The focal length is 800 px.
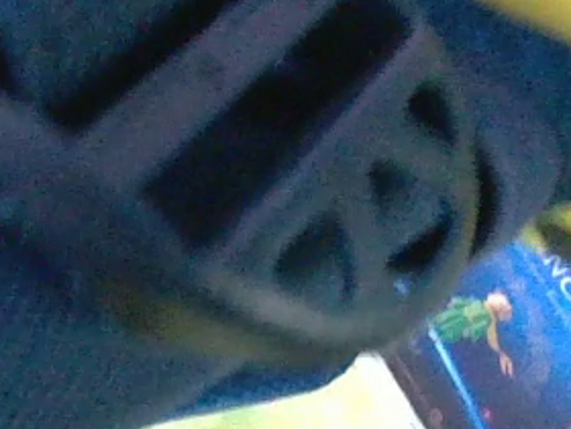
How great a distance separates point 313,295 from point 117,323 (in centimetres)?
1.2

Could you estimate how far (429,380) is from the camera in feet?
1.099

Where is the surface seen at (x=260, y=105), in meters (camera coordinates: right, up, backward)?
(-0.002, 0.007, -0.051)

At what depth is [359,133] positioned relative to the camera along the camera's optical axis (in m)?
0.050

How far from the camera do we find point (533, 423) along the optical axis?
1.161ft

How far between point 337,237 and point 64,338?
0.057 ft

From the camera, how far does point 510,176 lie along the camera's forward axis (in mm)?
65

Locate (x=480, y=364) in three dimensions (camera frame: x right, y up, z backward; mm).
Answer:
(81, -64, -356)

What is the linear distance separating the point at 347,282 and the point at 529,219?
2.6 centimetres

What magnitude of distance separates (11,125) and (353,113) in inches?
0.81

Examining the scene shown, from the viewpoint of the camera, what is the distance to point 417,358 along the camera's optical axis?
13.30 inches

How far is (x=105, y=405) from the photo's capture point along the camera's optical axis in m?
0.048

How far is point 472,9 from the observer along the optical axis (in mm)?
79

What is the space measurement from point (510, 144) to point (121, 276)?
0.036 meters

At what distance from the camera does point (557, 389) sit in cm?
37.5

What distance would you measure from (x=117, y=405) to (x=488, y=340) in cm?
33.6

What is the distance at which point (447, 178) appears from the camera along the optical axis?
0.183ft

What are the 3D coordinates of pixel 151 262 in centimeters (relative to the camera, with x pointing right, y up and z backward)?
(-0.7, -0.3, -4.2)
